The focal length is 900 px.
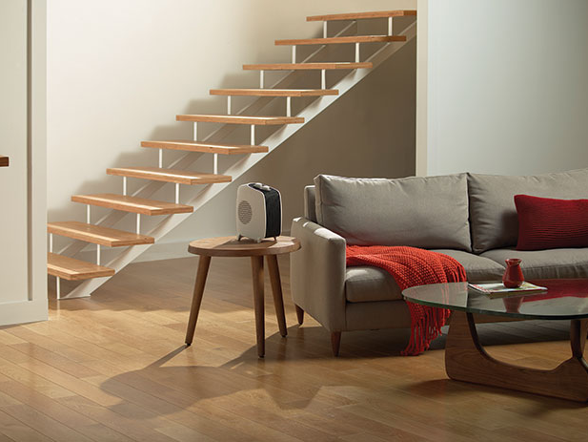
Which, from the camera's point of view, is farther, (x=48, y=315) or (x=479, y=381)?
(x=48, y=315)

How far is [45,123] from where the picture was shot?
487 cm

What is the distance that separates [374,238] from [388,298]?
1.85ft

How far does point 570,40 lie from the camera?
670 cm

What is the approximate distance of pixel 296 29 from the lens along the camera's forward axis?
7563mm

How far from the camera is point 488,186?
4886 millimetres

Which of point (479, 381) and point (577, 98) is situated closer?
point (479, 381)

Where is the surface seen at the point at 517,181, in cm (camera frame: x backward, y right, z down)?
(-496, 123, -21)

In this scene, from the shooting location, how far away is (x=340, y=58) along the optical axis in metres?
7.70

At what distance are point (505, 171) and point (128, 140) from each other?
2.80m

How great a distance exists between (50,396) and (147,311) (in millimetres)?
1611

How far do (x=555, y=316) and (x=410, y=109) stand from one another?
519 cm

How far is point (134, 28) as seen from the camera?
6.74 metres

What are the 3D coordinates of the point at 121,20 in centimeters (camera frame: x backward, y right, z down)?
(-666, -127, -148)

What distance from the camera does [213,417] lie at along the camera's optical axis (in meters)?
3.24

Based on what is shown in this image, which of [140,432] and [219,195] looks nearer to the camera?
[140,432]

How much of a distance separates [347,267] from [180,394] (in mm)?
1044

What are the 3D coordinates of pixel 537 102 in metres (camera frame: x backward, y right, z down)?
(-6.63, 1.78, -0.87)

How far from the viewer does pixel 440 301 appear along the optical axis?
3412mm

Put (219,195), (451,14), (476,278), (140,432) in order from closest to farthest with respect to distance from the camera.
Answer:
(140,432)
(476,278)
(451,14)
(219,195)

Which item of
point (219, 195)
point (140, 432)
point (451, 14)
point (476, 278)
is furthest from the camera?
point (219, 195)

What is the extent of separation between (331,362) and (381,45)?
4584 millimetres

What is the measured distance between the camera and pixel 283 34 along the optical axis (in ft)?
24.5
